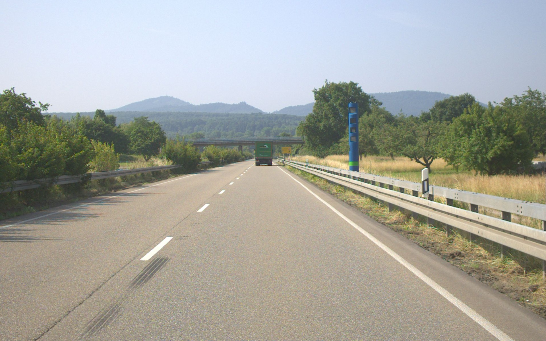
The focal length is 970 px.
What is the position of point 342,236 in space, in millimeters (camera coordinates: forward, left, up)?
(18346, -1345, -1303)

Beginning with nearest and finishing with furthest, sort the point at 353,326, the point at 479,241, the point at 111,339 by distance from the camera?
the point at 111,339 → the point at 353,326 → the point at 479,241

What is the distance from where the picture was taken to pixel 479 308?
983cm

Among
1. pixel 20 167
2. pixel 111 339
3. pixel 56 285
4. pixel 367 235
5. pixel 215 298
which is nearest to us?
pixel 111 339

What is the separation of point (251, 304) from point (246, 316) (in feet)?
2.41

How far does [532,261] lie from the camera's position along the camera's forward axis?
42.1ft

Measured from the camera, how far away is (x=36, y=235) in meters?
18.0

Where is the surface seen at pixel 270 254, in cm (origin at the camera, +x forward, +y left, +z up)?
(1490, 2, -133)

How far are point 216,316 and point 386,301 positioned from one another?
77.9 inches

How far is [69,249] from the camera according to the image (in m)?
15.4

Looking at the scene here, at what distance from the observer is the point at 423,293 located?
35.4 feet

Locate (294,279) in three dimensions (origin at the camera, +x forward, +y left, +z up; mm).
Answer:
(11912, -282, -1365)

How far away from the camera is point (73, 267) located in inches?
514

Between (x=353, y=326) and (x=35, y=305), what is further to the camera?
(x=35, y=305)

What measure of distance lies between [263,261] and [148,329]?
541cm

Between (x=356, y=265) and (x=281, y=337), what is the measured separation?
17.8 ft

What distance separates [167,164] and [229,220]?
44870 mm

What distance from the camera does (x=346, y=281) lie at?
38.7 feet

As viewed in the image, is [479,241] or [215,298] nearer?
[215,298]

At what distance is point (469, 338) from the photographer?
8185mm

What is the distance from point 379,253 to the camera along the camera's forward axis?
15150 millimetres

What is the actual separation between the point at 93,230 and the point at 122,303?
30.6ft
